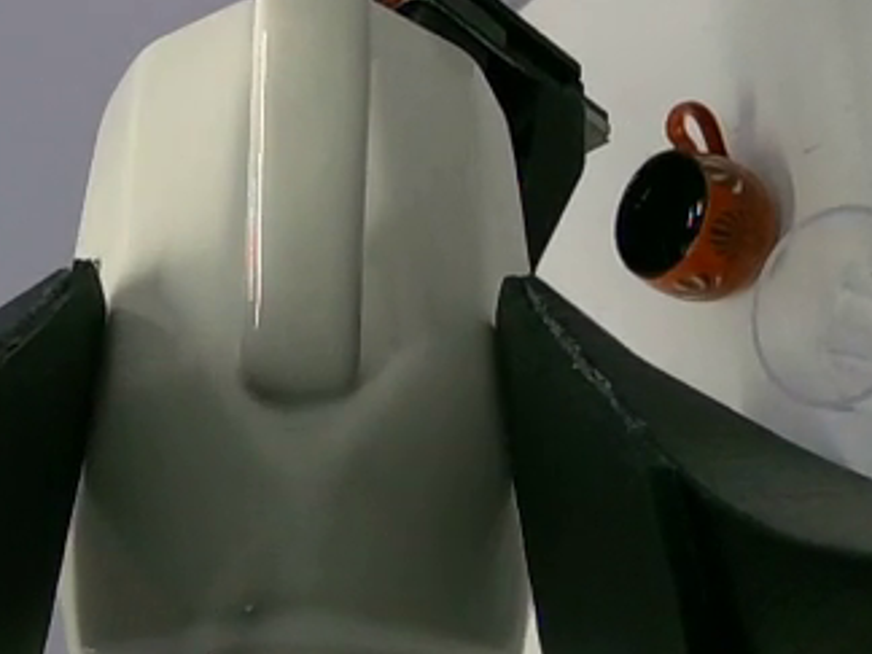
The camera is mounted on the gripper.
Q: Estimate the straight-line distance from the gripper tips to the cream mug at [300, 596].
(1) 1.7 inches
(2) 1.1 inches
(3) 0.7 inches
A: (1) 1.7 inches
